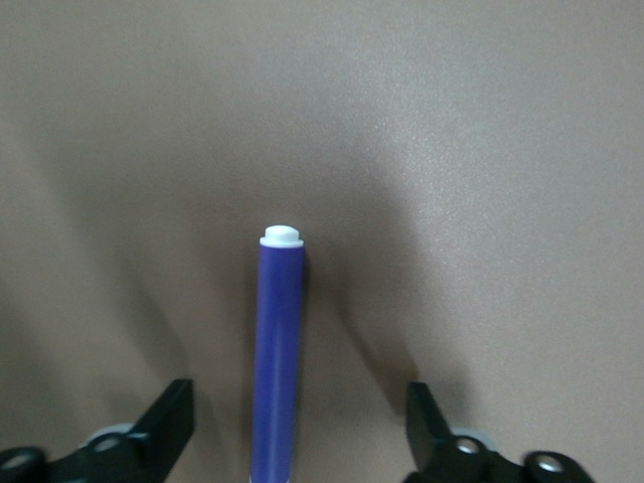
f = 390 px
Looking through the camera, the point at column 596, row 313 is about 13.6 cm away.
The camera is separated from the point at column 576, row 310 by 13.6 cm.
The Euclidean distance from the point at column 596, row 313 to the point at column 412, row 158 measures 8.5 cm.
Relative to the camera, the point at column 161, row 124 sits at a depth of 13.7 cm.
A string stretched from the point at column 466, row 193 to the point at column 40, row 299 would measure 16.4 cm.
